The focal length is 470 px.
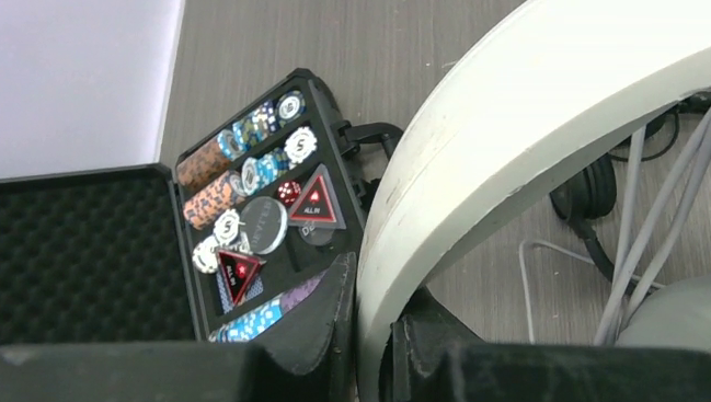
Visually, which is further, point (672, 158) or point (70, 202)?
point (70, 202)

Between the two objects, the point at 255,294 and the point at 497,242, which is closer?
the point at 497,242

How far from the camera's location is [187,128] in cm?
67.3

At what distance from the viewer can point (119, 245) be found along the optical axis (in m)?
0.537

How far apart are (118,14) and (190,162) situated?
0.308m

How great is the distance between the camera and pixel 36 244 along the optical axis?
0.512 m

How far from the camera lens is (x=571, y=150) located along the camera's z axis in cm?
7.4

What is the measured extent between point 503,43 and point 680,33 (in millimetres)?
33

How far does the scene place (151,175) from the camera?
57.9 cm

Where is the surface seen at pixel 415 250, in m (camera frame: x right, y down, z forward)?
(0.011, 0.009, 0.089)

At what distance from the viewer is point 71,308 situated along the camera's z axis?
19.38 inches

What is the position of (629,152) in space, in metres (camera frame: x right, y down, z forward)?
(0.222, -0.039, 0.371)

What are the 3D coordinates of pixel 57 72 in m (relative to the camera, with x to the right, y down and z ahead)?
(-0.375, -0.161, 0.615)

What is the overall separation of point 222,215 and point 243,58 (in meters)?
0.251

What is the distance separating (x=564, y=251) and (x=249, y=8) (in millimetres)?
536

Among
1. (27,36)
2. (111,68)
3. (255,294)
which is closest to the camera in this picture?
(255,294)

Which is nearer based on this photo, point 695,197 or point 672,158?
point 695,197

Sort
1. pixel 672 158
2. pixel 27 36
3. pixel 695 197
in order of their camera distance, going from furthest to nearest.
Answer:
pixel 27 36 > pixel 672 158 > pixel 695 197

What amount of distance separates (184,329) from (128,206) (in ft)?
0.539

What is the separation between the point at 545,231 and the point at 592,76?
0.344m

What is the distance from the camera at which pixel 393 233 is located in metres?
0.096

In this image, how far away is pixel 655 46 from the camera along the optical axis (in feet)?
0.227

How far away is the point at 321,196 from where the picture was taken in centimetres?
45.9
